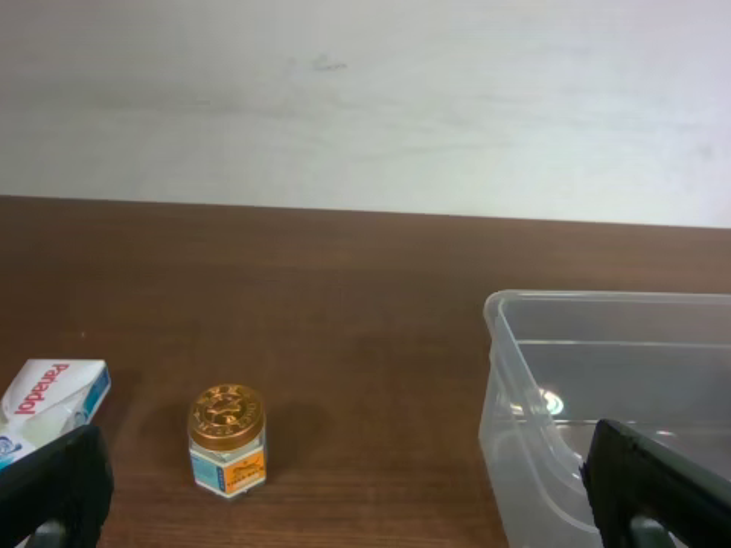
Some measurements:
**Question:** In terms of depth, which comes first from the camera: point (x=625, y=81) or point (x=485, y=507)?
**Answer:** point (x=485, y=507)

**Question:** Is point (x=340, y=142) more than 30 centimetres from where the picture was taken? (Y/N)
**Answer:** Y

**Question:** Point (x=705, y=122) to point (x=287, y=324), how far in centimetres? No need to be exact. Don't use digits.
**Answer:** fifty-four centimetres

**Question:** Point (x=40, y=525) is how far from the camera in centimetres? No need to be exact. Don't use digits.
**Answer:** seven centimetres

